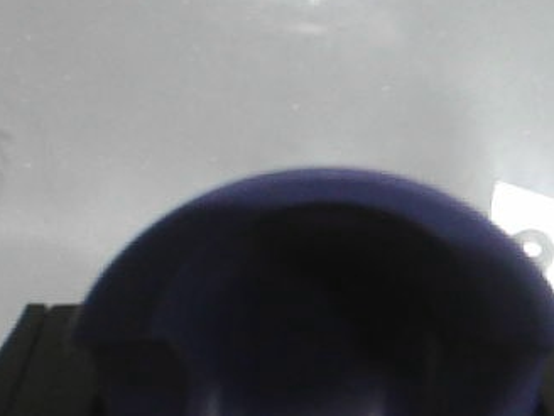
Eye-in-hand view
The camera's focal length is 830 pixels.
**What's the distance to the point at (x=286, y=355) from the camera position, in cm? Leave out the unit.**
11.1

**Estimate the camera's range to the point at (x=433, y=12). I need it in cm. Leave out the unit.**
13.6

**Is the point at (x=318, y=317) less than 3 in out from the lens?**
No

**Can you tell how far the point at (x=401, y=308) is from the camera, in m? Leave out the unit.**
0.108

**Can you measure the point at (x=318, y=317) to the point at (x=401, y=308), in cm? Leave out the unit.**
1.1

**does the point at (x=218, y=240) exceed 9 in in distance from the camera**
No

